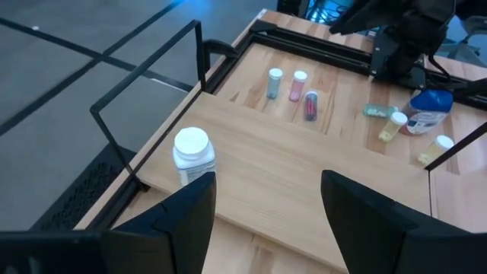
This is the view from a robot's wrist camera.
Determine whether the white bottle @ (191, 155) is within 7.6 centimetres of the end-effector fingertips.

No.

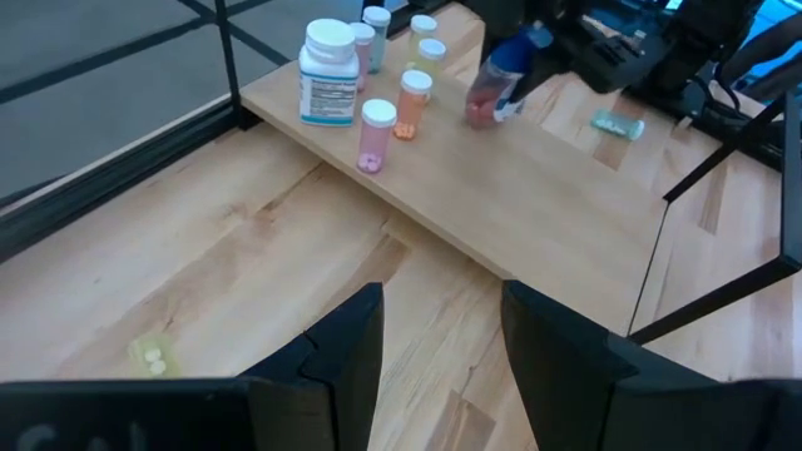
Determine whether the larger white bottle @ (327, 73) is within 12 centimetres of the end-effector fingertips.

No.

